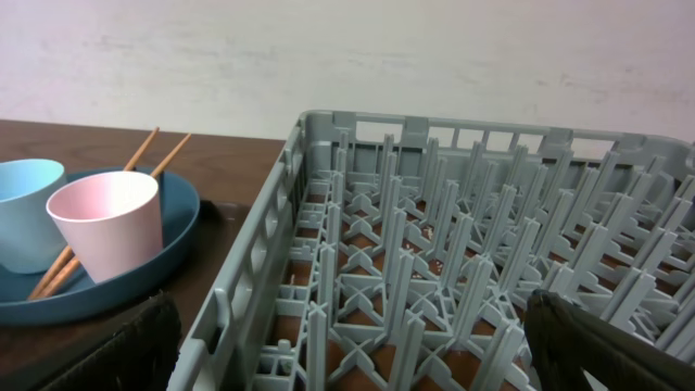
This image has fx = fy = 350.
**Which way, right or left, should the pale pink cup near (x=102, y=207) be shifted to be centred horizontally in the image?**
right

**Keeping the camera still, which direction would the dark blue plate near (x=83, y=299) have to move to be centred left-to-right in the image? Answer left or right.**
right

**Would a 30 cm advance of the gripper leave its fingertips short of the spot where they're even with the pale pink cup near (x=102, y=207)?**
No.

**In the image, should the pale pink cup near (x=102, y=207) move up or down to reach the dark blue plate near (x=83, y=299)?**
down

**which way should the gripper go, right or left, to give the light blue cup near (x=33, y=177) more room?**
right

